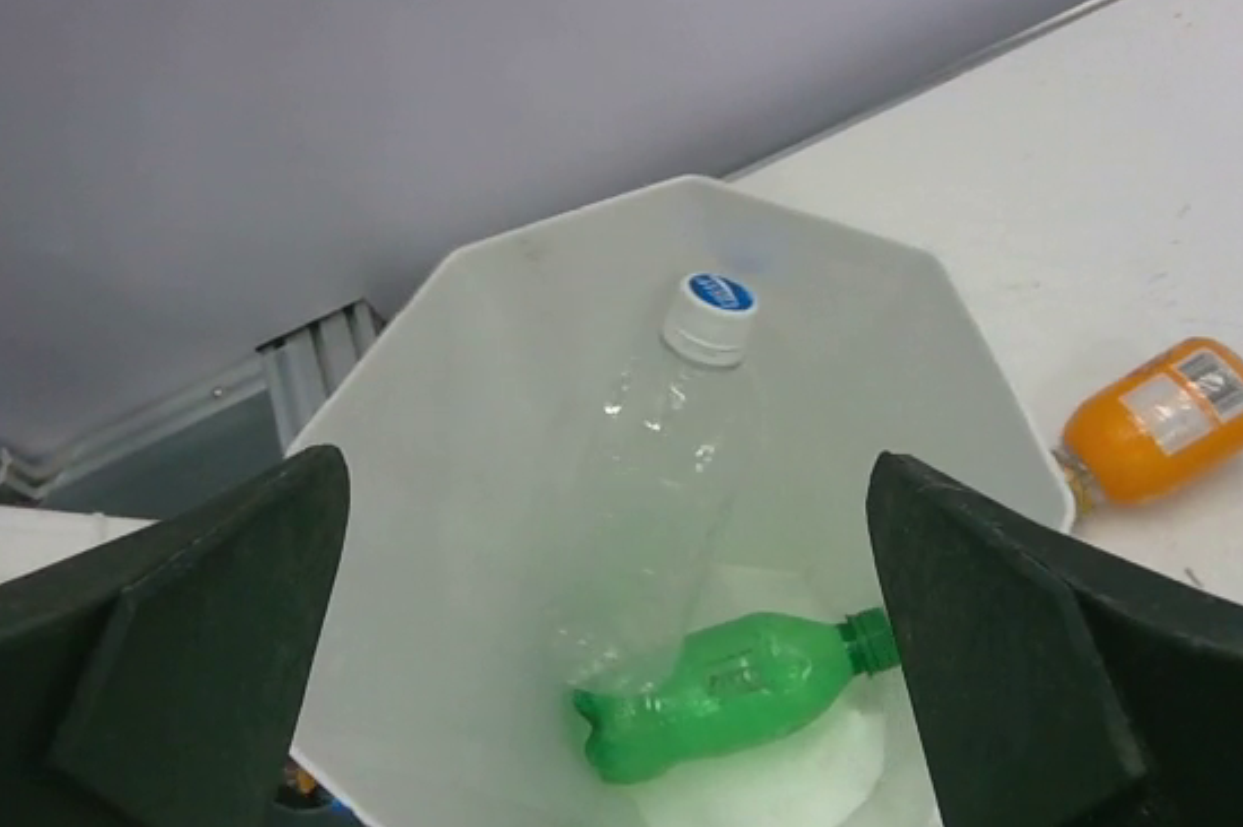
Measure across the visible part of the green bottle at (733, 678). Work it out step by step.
True span ~ 5.8 cm
Endpoints: (716, 624), (755, 744)
Span in the image = sqrt((755 - 716)**2 + (744 - 624)**2) = 126 px
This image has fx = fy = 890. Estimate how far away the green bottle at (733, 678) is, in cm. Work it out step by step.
Distance from the camera = focal length * true span / span in the image = 890 * 5.8 / 126 = 41.0 cm
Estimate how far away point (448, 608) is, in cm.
34.3
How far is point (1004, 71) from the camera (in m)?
0.682
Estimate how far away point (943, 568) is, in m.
0.117
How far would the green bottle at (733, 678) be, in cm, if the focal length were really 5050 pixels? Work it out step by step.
Distance from the camera = focal length * true span / span in the image = 5050 * 5.8 / 126 = 232.5 cm
